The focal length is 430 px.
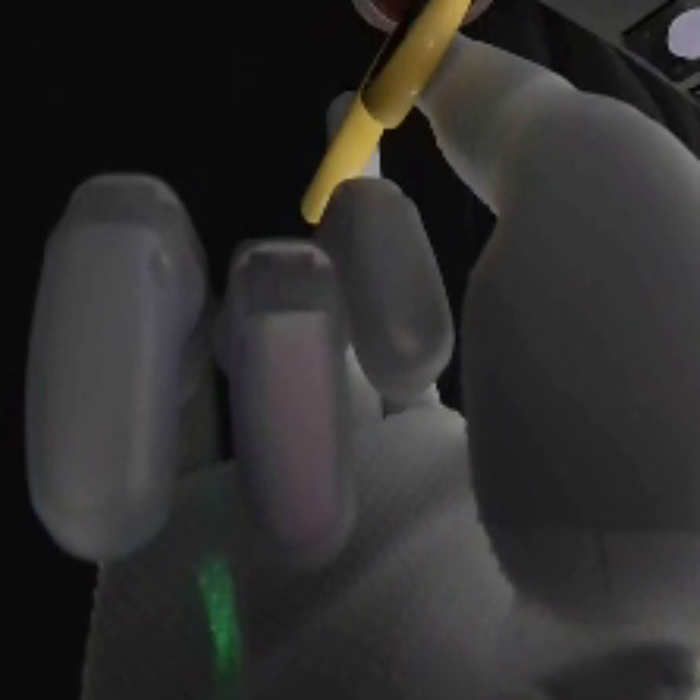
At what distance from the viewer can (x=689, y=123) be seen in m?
1.117

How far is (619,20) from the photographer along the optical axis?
0.331 meters

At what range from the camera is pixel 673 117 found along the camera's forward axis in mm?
1045

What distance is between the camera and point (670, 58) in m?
0.360

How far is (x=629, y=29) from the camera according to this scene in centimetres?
34.2
